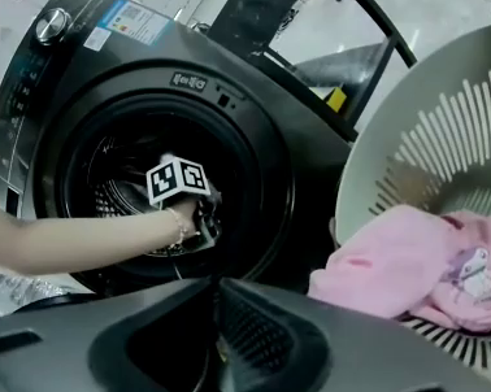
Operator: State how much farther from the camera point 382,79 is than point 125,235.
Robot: 33.0 centimetres.
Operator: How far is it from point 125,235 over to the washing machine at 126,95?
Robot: 21.7 centimetres.
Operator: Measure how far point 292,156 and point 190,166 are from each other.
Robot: 19.9 centimetres.
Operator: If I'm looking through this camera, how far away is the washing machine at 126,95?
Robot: 24.9 centimetres.
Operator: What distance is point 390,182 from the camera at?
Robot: 25.9 centimetres.
